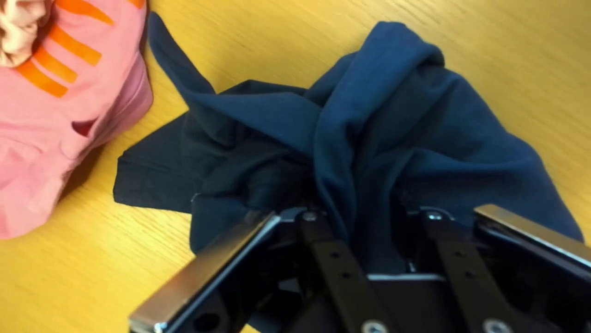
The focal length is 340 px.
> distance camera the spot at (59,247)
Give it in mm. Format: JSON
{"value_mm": 256}
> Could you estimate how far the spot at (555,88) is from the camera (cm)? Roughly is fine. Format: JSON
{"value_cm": 19}
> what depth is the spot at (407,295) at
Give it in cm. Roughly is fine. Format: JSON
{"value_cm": 9}
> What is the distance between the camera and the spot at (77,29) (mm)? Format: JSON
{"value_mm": 210}
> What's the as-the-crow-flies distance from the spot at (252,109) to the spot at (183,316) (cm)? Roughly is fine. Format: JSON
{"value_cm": 10}
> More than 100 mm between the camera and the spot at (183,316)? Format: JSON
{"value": false}
